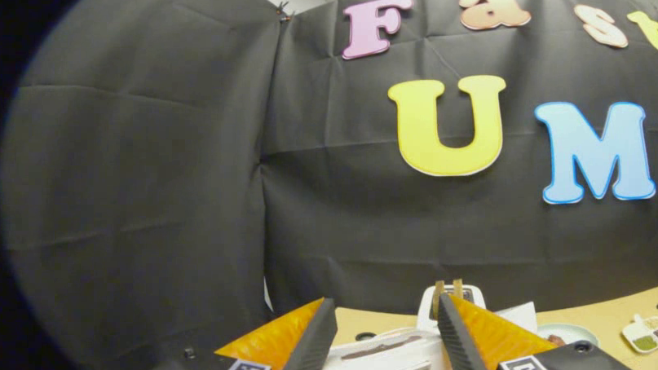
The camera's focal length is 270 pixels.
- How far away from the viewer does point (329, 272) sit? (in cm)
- 84.4 cm
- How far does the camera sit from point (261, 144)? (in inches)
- 37.8 in
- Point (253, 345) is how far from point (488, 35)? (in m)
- 0.948 m
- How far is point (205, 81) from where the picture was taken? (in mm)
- 753 mm
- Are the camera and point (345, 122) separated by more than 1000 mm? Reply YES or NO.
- NO
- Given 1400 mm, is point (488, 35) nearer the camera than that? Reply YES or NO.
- YES
